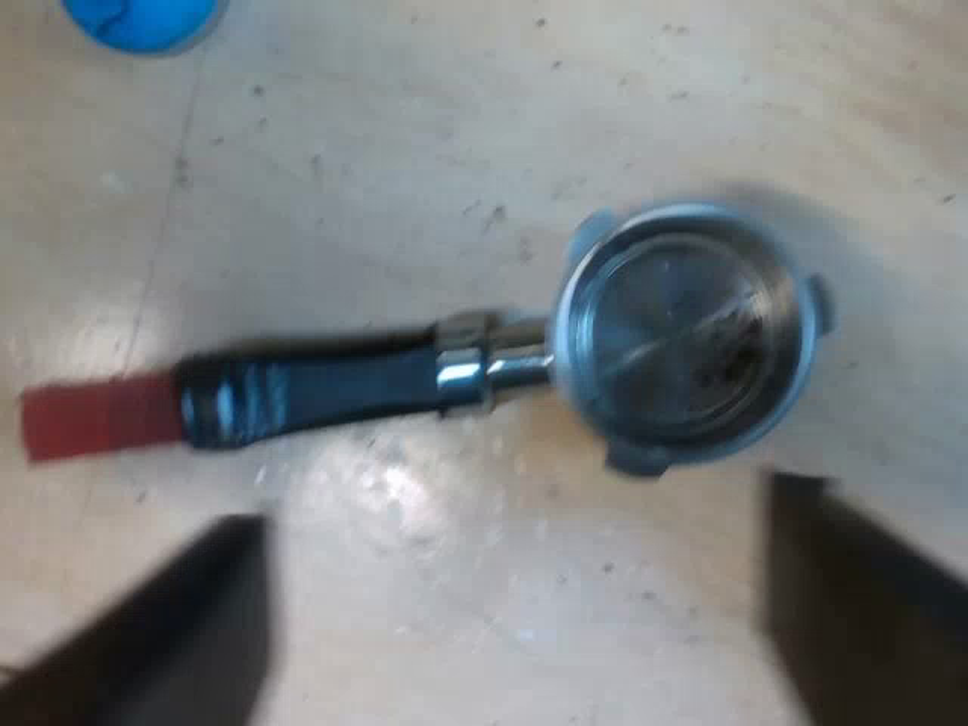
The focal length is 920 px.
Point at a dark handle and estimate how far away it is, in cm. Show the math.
Pixel: (239, 400)
Opposite edges: (181, 406), (435, 378)
Size in pixels = √((435 − 181)² + (406 − 378)²) = 256 px
Actual size ≈ 7.0 cm
Distance = focal length × actual size / size in pixels = 920 × 7.0 / 256 = 25.2 cm
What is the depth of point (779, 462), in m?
0.247
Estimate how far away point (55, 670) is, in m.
0.080
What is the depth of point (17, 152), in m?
0.280
